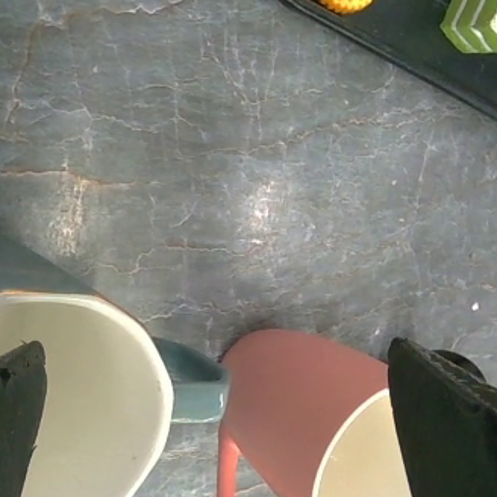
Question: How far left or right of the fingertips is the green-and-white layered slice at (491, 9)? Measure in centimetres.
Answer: right 14.9

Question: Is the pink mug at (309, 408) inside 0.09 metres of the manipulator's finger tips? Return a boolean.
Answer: false

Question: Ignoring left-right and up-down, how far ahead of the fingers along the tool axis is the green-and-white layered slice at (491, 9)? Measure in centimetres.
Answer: 23.6

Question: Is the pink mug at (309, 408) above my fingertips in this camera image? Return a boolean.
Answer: false

